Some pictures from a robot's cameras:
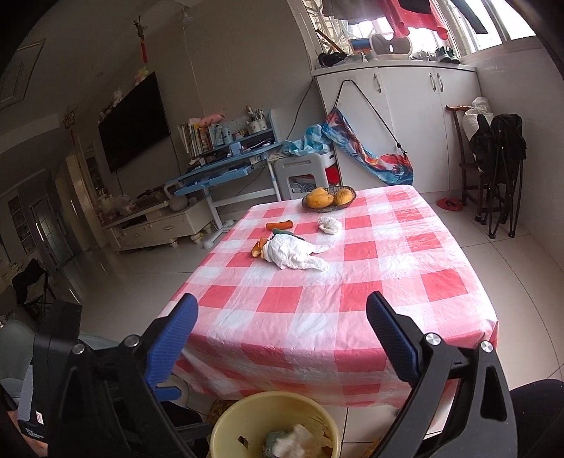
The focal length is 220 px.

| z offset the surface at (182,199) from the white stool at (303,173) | 30.2 cm |
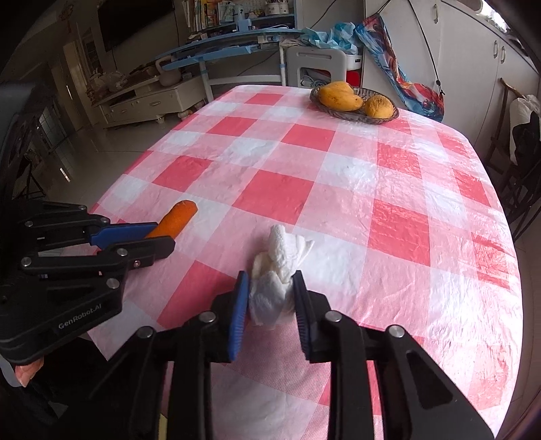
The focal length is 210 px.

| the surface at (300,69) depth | 90.0 cm |
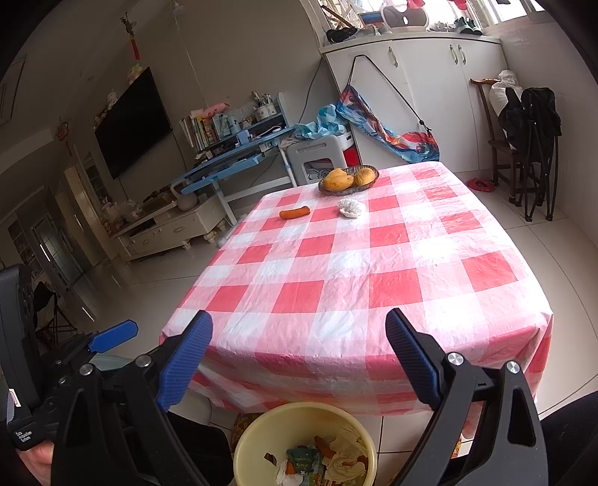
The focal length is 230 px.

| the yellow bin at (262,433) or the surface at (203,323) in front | The surface at (203,323) |
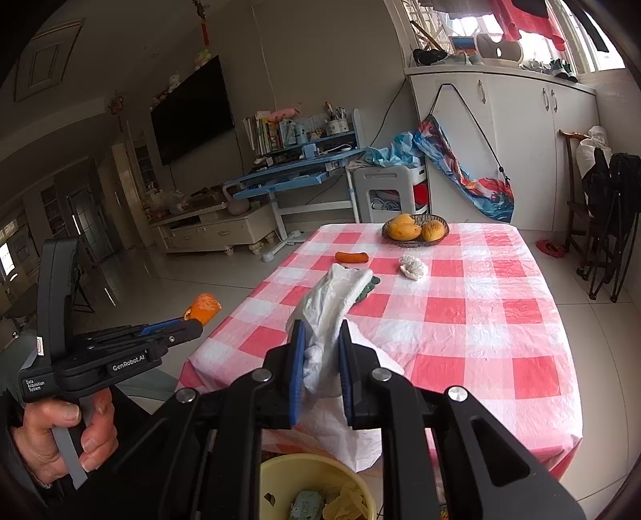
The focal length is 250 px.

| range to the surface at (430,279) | 36.1 cm |
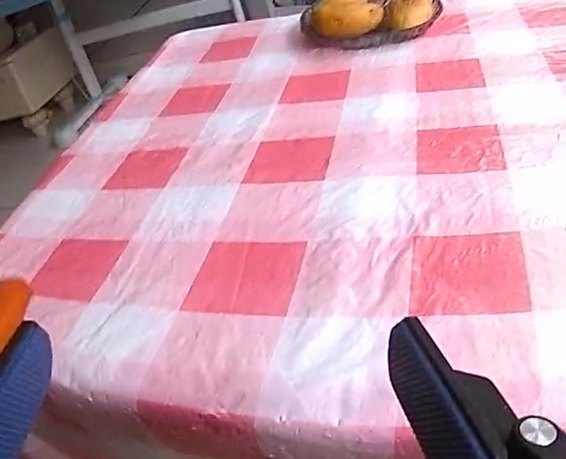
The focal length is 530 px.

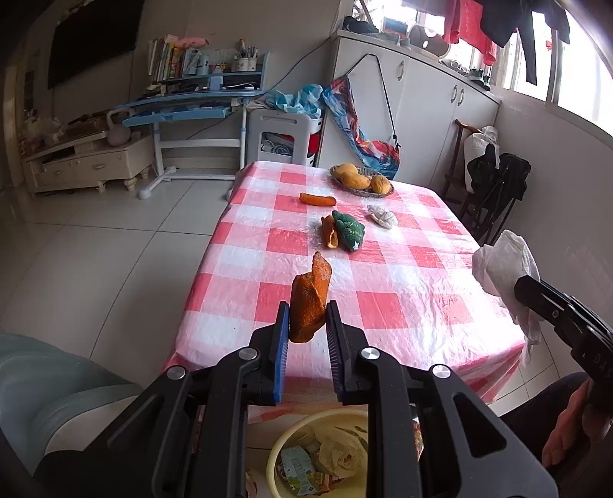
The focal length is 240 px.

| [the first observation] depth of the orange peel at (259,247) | 42.0 cm |
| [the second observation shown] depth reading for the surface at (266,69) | 110.9 cm |
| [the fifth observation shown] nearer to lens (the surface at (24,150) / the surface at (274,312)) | The surface at (274,312) |
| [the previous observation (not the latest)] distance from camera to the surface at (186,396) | 21.7 cm |
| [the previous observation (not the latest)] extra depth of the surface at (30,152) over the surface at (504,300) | 132.9 cm |
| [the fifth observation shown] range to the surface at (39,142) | 159.6 cm |
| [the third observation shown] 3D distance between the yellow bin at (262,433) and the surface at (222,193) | 163.0 cm |
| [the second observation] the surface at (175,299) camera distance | 12.6 cm |
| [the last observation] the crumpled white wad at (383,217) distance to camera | 40.4 cm |
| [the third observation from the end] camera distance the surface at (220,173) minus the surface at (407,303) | 167.5 cm |
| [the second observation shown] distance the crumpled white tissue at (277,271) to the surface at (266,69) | 147.5 cm |
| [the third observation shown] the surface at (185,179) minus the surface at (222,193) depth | -30.9 cm |
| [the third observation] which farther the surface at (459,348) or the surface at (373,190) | The surface at (373,190) |
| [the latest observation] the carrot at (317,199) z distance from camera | 41.8 cm |
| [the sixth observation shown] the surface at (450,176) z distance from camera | 131.1 cm |
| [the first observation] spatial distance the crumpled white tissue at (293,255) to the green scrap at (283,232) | 6.8 cm |
